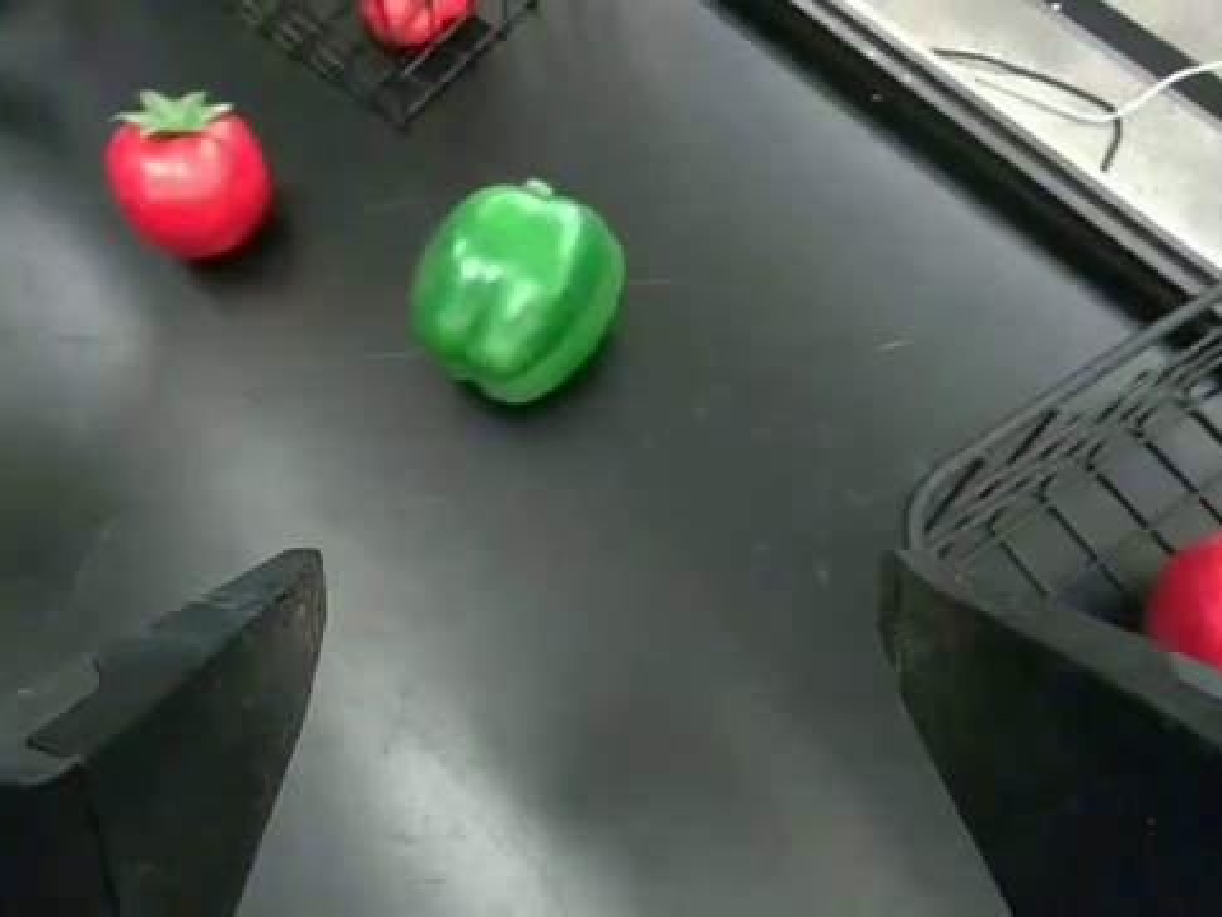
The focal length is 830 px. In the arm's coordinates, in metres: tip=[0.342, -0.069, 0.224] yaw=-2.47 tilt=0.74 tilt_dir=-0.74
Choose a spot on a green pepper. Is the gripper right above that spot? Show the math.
Green pepper: pixel (518, 286)
Spot straight below the gripper: (653, 714)
Error right in the image ≈ -0.045 m
Error up in the image ≈ 0.153 m
Image right, in the arm's axes = (cos(yaw), sin(yaw)) = (cos(-2.47), sin(-2.47)) = (-0.783, -0.622)
Image up, in the arm's axes = (-sin(yaw), cos(yaw)) = (0.622, -0.783)
Move = error right * image right + error up * image up = -0.045 * (-0.783, -0.622) + 0.153 * (0.622, -0.783) = (0.130, -0.092) m
Goal = tip + move = (0.342, -0.069) + (0.130, -0.092) = (0.472, -0.161) m
Distance to move = sqrt(0.130^2 + (-0.092)^2) = 0.159 m
Lined up (within 0.02 m)? 0.159 >= 0.02, so no
